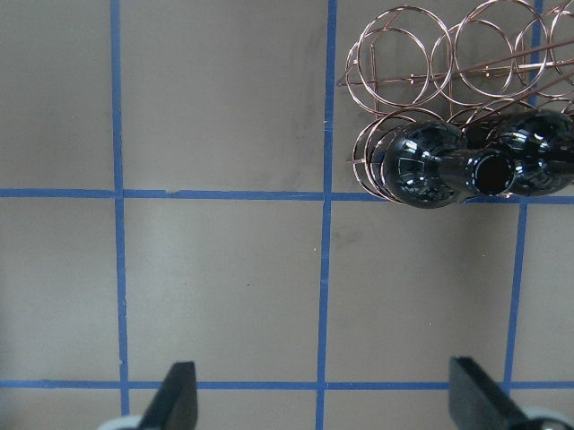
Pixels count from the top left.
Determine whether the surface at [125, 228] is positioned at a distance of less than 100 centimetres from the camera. Yes
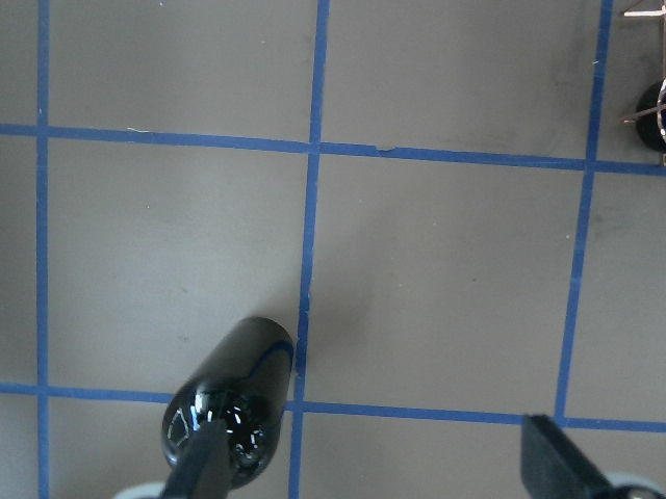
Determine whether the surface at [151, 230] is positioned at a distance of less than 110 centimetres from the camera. Yes
